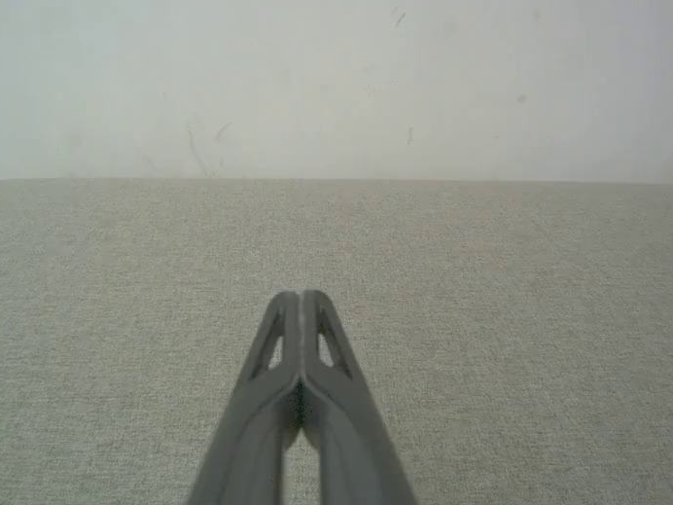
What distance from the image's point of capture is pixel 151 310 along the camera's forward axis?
27.9cm

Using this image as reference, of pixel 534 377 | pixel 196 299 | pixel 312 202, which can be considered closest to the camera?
pixel 534 377

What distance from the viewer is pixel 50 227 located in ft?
1.188

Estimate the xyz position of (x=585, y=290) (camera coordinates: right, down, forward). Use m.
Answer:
(0.160, 0.024, 0.308)

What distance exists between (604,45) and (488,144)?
0.525 ft

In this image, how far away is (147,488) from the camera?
193 mm

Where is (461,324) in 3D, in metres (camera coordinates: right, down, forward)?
(0.072, 0.042, 0.276)

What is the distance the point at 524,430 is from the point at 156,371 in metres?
0.184

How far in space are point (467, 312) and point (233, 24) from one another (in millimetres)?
410

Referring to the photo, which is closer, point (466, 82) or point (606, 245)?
point (606, 245)

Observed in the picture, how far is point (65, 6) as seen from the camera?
0.498 metres

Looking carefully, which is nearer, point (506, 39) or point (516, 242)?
point (516, 242)

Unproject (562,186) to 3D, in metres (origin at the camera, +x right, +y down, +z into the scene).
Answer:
(0.217, -0.064, 0.467)

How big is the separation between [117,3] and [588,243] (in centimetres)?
51.2

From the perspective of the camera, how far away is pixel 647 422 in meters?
0.228

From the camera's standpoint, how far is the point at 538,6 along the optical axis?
518mm

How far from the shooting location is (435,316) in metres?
0.281

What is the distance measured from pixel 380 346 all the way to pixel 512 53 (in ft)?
1.417

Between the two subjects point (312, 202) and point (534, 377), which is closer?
point (534, 377)

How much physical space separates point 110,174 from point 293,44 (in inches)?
11.46

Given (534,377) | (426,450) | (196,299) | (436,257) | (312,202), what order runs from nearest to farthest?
1. (426,450)
2. (534,377)
3. (196,299)
4. (436,257)
5. (312,202)

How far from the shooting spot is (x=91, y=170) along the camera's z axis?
2.000 feet

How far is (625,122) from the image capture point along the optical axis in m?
0.595
